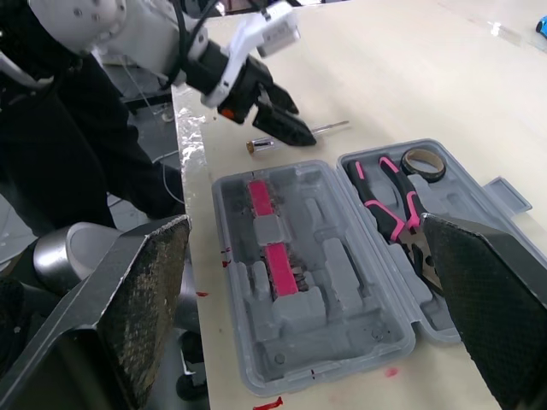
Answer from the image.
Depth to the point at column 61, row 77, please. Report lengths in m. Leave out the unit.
0.285

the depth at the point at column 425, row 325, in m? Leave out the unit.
0.227

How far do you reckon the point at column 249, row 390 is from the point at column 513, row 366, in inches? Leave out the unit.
7.7

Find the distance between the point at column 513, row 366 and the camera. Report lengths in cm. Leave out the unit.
6.3

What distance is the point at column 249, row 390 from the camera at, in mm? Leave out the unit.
223

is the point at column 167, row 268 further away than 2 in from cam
yep

